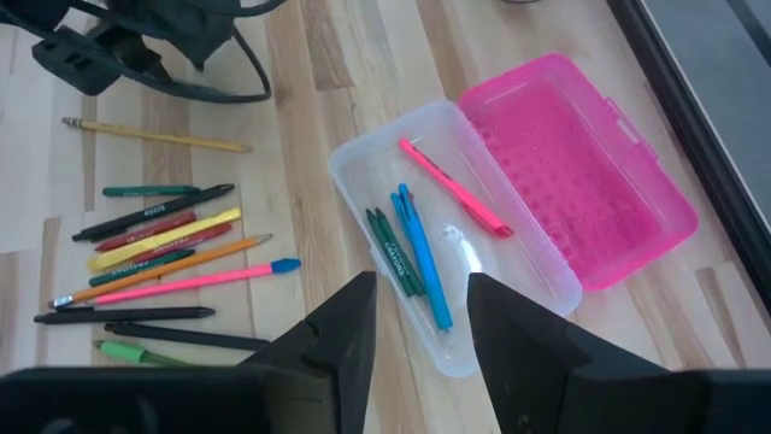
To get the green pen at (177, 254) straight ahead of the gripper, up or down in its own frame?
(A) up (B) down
(B) down
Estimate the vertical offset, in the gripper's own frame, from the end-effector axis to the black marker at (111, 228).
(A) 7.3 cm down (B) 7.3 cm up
(A) 7.3 cm down
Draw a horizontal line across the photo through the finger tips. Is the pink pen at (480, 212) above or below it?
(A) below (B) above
(B) above
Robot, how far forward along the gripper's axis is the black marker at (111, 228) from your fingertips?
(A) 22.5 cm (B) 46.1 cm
(A) 22.5 cm
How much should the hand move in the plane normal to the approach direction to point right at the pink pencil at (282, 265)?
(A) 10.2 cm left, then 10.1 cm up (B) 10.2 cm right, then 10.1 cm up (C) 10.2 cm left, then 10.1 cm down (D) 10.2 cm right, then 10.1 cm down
(C) 10.2 cm left, then 10.1 cm down
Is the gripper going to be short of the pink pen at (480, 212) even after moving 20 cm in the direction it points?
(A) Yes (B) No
(A) Yes
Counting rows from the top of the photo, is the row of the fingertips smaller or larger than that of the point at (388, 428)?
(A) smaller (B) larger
(A) smaller
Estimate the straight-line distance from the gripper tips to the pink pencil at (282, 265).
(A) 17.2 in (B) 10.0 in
(B) 10.0 in
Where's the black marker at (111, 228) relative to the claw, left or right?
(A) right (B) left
(B) left
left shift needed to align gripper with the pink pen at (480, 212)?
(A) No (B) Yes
(A) No
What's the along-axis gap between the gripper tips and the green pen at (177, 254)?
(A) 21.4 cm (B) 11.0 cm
(A) 21.4 cm
